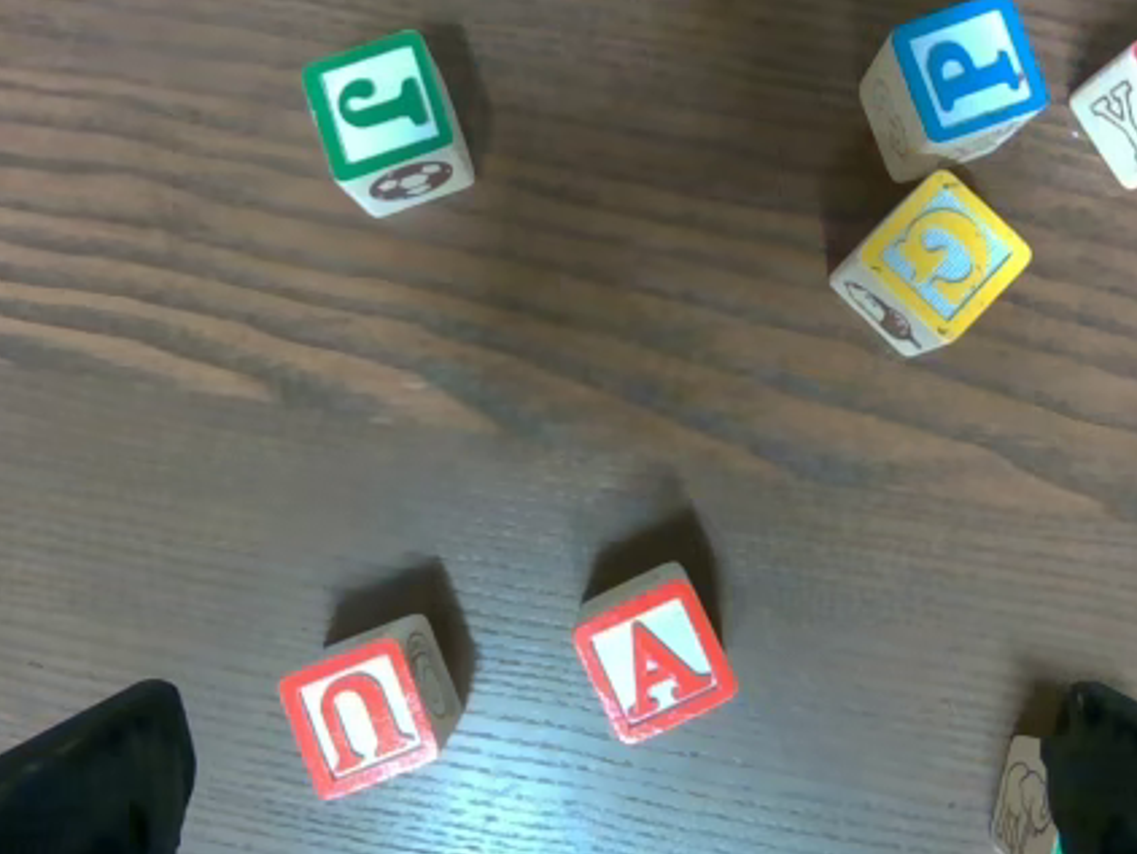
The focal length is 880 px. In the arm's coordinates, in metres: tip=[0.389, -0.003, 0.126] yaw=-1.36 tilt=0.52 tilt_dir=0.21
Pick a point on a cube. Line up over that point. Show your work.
Cube: pixel (658, 664)
Going straight down, the gripper lands at: (604, 599)
Error right in the picture ≈ 0.012 m
Error up in the picture ≈ -0.014 m
Picture right, in the arm's axes = (cos(yaw), sin(yaw)) = (cos(-1.36), sin(-1.36)) = (0.209, -0.978)
Picture up, in the arm's axes = (-sin(yaw), cos(yaw)) = (0.978, 0.209)
Move = error right · picture right + error up · picture up = 0.012 · (0.209, -0.978) + (-0.014) · (0.978, 0.209) = (-0.011, -0.015) m
New position = tip + move = (0.389, -0.003) + (-0.011, -0.015) = (0.378, -0.018) m
Distance to move = √((-0.011)² + (-0.015)²) = 0.019 m
Lined up to begin with (within 0.02 m)? 0.019 < 0.02, so yes
